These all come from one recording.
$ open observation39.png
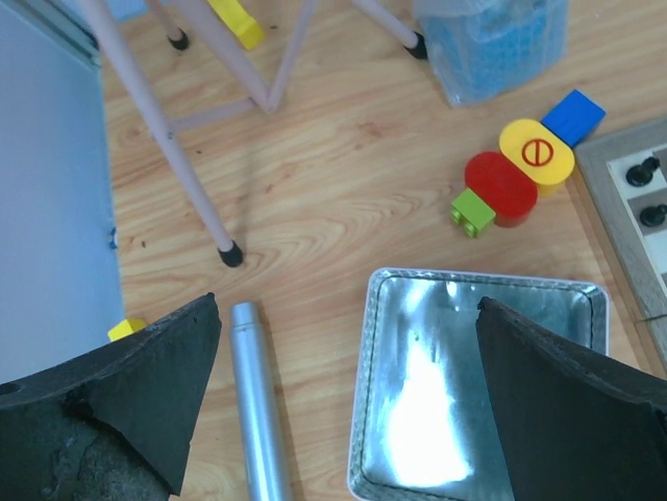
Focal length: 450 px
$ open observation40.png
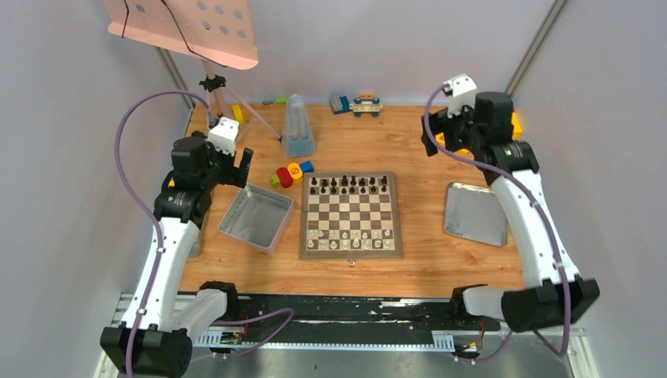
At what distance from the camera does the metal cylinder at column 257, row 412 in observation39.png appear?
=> 37.1 cm
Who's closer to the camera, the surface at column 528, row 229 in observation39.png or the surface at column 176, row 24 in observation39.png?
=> The surface at column 528, row 229 in observation39.png
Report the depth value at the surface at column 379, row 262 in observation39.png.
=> 40.1 cm
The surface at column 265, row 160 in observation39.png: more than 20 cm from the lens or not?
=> Yes
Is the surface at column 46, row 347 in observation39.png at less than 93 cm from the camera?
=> Yes
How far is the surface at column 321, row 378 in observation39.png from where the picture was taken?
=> 39.4 cm
